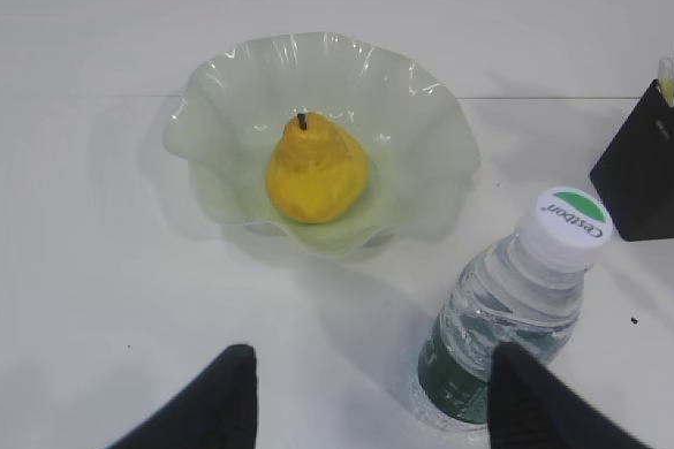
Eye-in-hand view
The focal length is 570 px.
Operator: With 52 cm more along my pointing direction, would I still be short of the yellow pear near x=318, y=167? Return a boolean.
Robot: False
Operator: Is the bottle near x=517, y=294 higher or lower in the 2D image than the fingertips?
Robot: In the 2D image, the bottle near x=517, y=294 appears higher than the fingertips.
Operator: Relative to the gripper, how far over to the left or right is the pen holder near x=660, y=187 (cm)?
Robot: 20.8 cm right, approximately.
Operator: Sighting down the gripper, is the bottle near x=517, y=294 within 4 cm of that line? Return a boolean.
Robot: False
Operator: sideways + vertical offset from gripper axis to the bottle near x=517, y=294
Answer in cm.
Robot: Shift 6.2 cm right and 3.4 cm down.
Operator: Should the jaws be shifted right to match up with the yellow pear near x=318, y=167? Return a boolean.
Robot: False
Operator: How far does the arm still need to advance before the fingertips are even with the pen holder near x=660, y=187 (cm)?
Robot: The pen holder near x=660, y=187 is 29.6 cm ahead.
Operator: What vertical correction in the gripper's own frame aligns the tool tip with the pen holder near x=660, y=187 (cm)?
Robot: Go 3.9 cm down.
